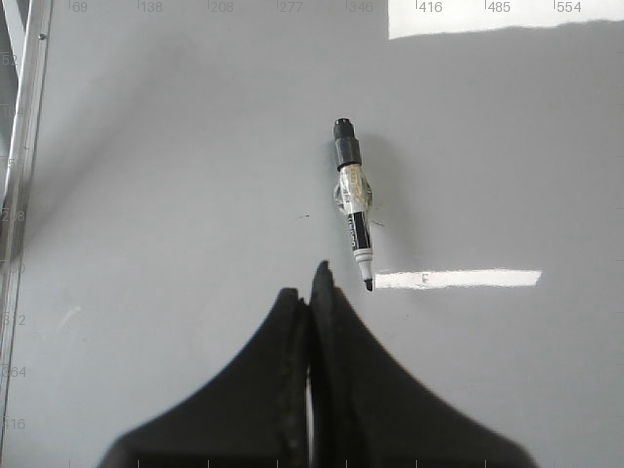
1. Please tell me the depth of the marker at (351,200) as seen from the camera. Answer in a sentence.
From the look of it, the marker at (351,200) is 359 millimetres from the camera.
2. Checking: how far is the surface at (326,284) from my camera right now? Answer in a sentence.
The camera is separated from the surface at (326,284) by 115 millimetres.
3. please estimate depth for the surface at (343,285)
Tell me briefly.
The camera depth at the surface at (343,285) is 372 millimetres.
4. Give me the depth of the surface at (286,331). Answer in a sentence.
The estimated depth of the surface at (286,331) from the camera is 98 millimetres.
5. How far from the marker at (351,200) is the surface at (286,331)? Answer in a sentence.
The estimated distance from the marker at (351,200) to the surface at (286,331) is 265 millimetres.
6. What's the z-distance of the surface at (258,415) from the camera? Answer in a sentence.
From where the picture was taken, the surface at (258,415) is about 65 millimetres away.
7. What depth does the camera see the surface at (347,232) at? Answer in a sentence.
Relative to the camera, the surface at (347,232) sits at a depth of 380 millimetres.
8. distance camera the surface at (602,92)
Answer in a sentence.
The surface at (602,92) appears at a camera distance of 391 millimetres.
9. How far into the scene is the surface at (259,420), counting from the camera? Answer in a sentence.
The surface at (259,420) lies at roughly 63 millimetres from the camera.
